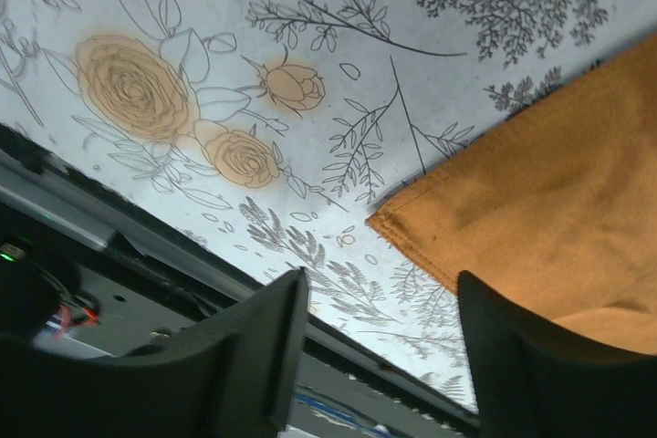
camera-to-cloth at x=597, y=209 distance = 15.4 centimeters
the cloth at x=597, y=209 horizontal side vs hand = Right
